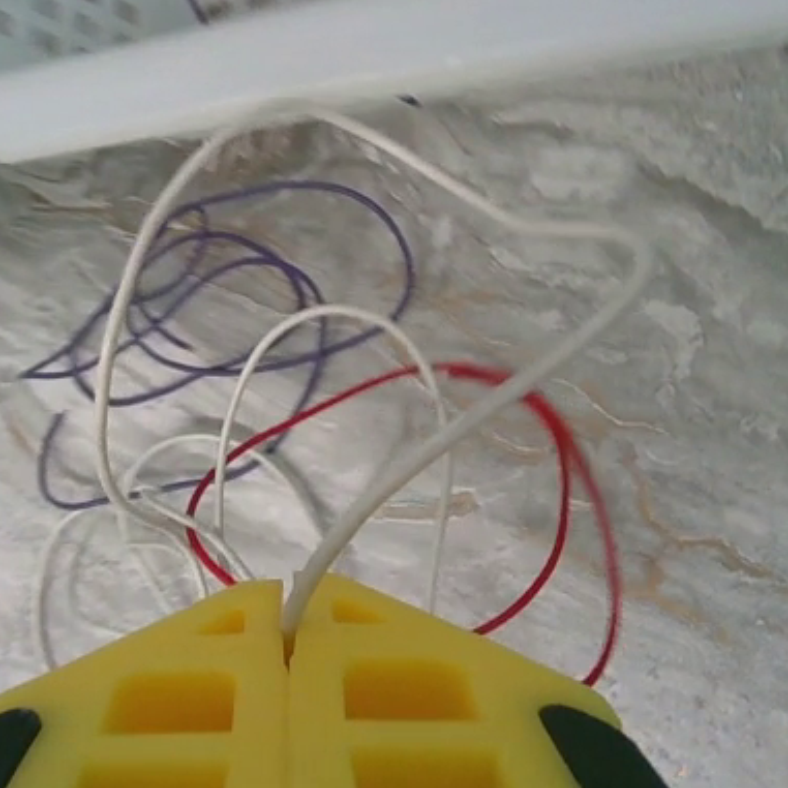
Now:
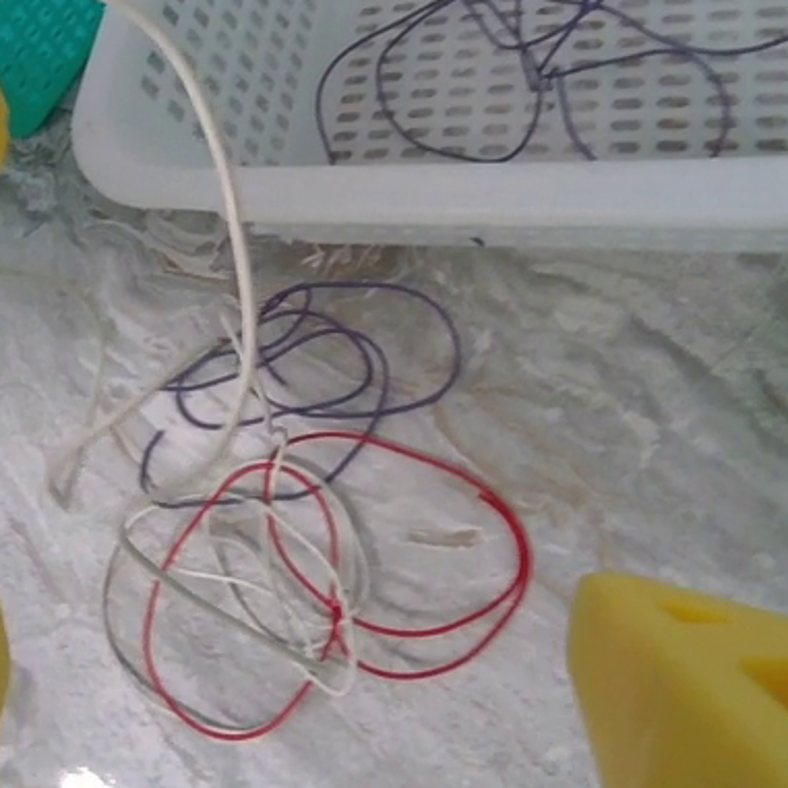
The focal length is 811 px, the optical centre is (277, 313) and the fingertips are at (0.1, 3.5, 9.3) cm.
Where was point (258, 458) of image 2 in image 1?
[177, 434]
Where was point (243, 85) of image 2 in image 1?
out of view
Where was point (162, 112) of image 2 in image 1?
out of view
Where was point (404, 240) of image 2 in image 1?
[312, 114]
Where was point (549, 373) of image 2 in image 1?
[535, 263]
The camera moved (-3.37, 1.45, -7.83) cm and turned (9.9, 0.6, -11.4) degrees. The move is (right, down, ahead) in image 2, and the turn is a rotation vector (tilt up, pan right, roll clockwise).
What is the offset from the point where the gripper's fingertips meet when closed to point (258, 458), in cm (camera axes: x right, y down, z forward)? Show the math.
In image 1: (177, 434)
Lens distortion: small
Corrected for the turn = (177, 434) rotated by (-9.9, -0.6, 11.4) degrees = (127, 557)
Disparity in x = 127 − 258 = -131 px
Pixels from centre = 127 − 277 = -150 px
Depth = (focal length × move right − pixels from centre × move ahead) ÷ disparity = (811 × (-3.37) − (-150) × (-7.83)) ÷ (-131) = (-2733.07 − 1174.5) ÷ (-131) = -3907.57 ÷ (-131) = 29.8 cm
Right of the camera = (x − centre x) × depth ÷ focal length = (258 − 277) × 29.8 ÷ 811 = -0.7 cm
Down from the camera = (y − centre y) × depth ÷ focal length = (458 − 313) × 29.8 ÷ 811 = 5.3 cm
Offset = (right, down, depth) − fingertips = (-0.7, 5.3, 29.8) − (0.1, 3.5, 9.3) = (-0.8, 1.8, 20.5) cm
Between the fingers? no
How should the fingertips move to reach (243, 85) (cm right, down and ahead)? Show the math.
In image 1: out of view, so can't triangulate
Depth by eye ≈ 31.8 cm
Right of the camera = (x − centre x) × depth ÷ focal length = (243 − 277) × 31.8 ÷ 811 = -1.3 cm
Down from the camera = (y − centre y) × depth ÷ focal length = (85 − 313) × 31.8 ÷ 811 = -8.9 cm
Offset = (right, down, depth) − fingertips = (-1.3, -8.9, 31.8) − (0.1, 3.5, 9.3) = (-1.4, -12.4, 22.5) cm
Between the fingers? no
